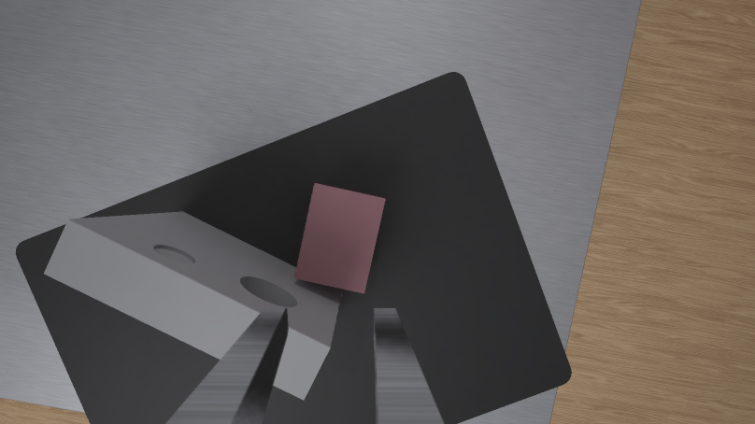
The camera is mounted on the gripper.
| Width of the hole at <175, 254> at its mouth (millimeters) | 30 |
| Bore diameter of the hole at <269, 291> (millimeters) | 49 |
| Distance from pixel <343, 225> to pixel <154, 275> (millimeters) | 157 |
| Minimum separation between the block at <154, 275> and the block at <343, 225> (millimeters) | 6 |
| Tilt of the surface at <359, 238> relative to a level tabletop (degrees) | 0 |
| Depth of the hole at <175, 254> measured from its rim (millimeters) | 3 |
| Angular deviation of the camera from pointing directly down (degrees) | 3 |
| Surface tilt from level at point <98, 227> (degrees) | 89 |
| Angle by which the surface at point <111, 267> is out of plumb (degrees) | 90 |
